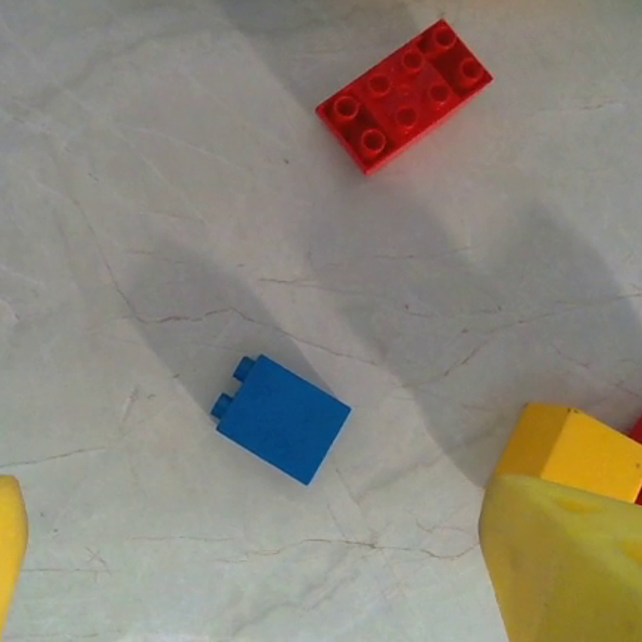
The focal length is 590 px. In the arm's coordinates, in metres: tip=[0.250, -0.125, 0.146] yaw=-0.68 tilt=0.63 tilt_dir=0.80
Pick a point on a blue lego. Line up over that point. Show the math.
Blue lego: pixel (281, 418)
Going straight down, the gripper lands at: (230, 444)
Gap right in the image ≈ 0.019 m
Gap up in the image ≈ 0.009 m
Image right, in the arm's axes = (cos(yaw), sin(yaw)) = (cos(-0.68), sin(-0.68)) = (0.778, -0.629)
Image up, in the arm's axes = (-sin(yaw), cos(yaw)) = (0.629, 0.778)
Move = gap right * image right + gap up * image up = 0.019 * (0.778, -0.629) + 0.009 * (0.629, 0.778) = (0.020, -0.005) m
Target = tip + move = (0.250, -0.125) + (0.020, -0.005) = (0.270, -0.130) m
Distance to move = sqrt(0.020^2 + (-0.005)^2) = 0.021 m
Already lined up (within 0.02 m)? 0.021 >= 0.02, so no
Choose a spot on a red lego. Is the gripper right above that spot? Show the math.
Red lego: pixel (391, 106)
Going straight down, the gripper lands at: (230, 444)
Gap right in the image ≈ 0.061 m
Gap up in the image ≈ 0.124 m
Image right, in the arm's axes = (cos(yaw), sin(yaw)) = (cos(-0.68), sin(-0.68)) = (0.778, -0.629)
Image up, in the arm's axes = (-sin(yaw), cos(yaw)) = (0.629, 0.778)
Move = gap right * image right + gap up * image up = 0.061 * (0.778, -0.629) + 0.124 * (0.629, 0.778) = (0.125, 0.058) m
Target = tip + move = (0.250, -0.125) + (0.125, 0.058) = (0.375, -0.067) m
Distance to move = sqrt(0.125^2 + 0.058^2) = 0.138 m
Lined up (within 0.02 m)? 0.138 >= 0.02, so no
